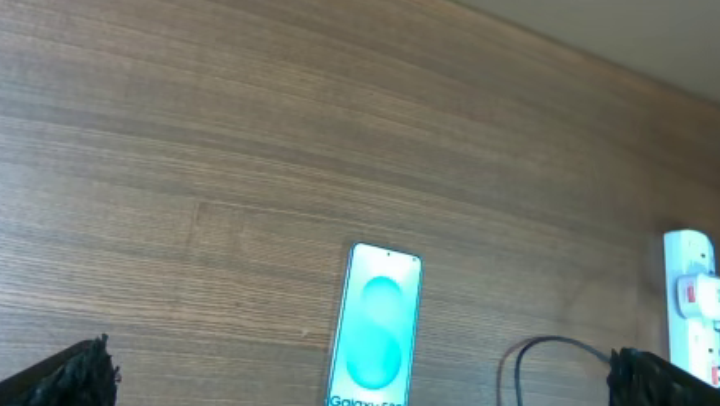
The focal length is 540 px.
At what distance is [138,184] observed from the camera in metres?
0.426

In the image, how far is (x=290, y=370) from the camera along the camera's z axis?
1.430 feet

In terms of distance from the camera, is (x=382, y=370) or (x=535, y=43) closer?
(x=382, y=370)

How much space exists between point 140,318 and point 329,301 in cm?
14.9

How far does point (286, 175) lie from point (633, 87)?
1.599ft

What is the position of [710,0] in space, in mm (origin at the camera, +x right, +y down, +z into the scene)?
(378, -217, 551)

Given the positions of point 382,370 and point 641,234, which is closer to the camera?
point 382,370

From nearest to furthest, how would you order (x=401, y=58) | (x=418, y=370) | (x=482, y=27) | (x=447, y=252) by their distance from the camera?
(x=418, y=370), (x=447, y=252), (x=401, y=58), (x=482, y=27)

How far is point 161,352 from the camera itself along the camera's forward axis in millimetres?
404

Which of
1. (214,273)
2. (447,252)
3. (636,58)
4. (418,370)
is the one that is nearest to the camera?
(214,273)

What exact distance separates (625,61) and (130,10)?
0.585 meters

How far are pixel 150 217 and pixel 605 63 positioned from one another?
0.575m

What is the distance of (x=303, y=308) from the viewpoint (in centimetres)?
45.2

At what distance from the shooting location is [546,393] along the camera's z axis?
0.522m

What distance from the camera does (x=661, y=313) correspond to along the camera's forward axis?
60.6 centimetres

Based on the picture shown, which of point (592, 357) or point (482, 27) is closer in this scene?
point (592, 357)

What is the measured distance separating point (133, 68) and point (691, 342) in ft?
2.069

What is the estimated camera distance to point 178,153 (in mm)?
443

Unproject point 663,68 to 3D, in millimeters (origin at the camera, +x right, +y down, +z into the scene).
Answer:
(397, -177, 677)

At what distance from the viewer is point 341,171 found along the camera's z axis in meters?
0.494

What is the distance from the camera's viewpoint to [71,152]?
412mm

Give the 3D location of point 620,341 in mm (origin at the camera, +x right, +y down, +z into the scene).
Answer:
(283, 150, 573)

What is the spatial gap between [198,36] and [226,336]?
0.853ft
